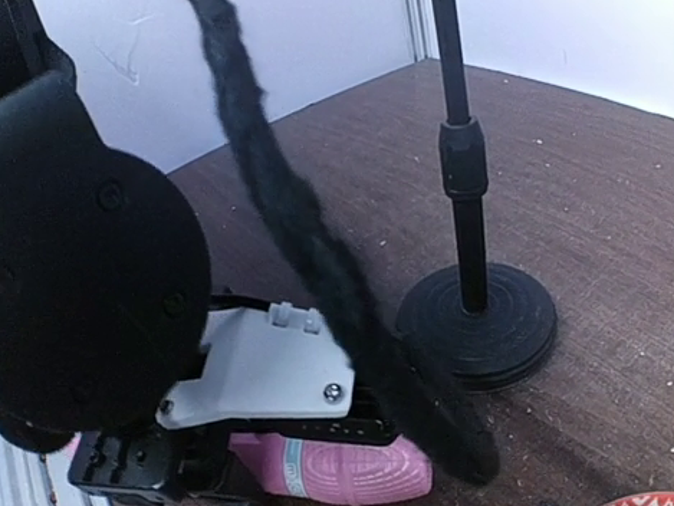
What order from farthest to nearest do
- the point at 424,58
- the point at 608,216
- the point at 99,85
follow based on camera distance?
the point at 424,58 > the point at 99,85 > the point at 608,216

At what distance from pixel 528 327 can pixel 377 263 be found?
14.6 cm

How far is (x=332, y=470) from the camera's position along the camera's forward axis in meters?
0.222

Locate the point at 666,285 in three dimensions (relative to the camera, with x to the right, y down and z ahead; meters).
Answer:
(0.244, 0.023, 0.305)

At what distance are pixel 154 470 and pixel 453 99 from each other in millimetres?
208

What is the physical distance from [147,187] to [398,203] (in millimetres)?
385

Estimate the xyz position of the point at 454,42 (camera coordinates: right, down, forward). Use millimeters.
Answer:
(53, -99, 208)

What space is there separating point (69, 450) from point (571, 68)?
763mm

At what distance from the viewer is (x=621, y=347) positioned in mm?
277

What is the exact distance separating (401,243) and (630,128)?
1.111 ft

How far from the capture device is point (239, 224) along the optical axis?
1.628 feet

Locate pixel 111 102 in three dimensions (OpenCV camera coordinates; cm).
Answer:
(-31.9, -21.0, 61.7)

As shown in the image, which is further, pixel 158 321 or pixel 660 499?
pixel 660 499

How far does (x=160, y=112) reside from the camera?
0.665 metres

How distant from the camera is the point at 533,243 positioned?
0.377 meters

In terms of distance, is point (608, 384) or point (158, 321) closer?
point (158, 321)

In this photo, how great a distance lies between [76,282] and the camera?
0.280ft

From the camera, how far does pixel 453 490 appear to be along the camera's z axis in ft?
0.772

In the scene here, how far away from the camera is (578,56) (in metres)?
0.612

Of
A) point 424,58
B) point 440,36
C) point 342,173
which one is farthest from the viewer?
point 424,58

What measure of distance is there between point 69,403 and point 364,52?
0.838m

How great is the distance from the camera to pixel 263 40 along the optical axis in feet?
2.330

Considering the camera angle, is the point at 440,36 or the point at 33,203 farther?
the point at 440,36
